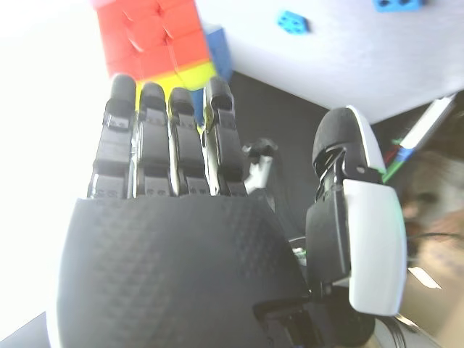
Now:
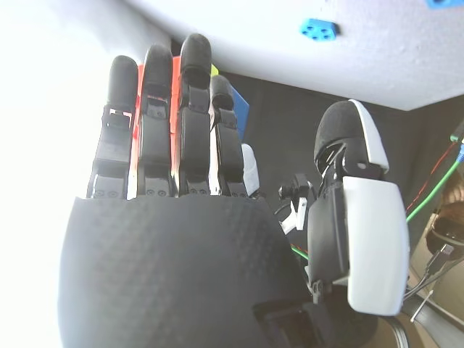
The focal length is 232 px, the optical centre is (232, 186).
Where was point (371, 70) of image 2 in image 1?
[336, 74]
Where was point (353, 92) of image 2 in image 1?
[322, 96]
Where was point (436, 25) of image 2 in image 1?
[385, 31]
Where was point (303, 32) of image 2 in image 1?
[278, 23]
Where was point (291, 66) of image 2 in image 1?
[268, 61]
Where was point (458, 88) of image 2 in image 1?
[407, 101]
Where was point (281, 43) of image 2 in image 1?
[260, 34]
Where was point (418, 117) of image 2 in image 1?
[377, 132]
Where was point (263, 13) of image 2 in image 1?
out of view
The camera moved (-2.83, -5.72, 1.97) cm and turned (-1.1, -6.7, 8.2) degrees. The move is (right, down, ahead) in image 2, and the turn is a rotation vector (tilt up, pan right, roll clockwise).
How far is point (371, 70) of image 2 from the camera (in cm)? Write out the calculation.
In image 1: (336, 74)
Lens distortion: too large to triangulate
Depth ~ 42.5 cm
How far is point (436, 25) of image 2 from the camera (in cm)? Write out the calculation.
In image 1: (385, 31)
Lens distortion: too large to triangulate
Depth ~ 23.8 cm
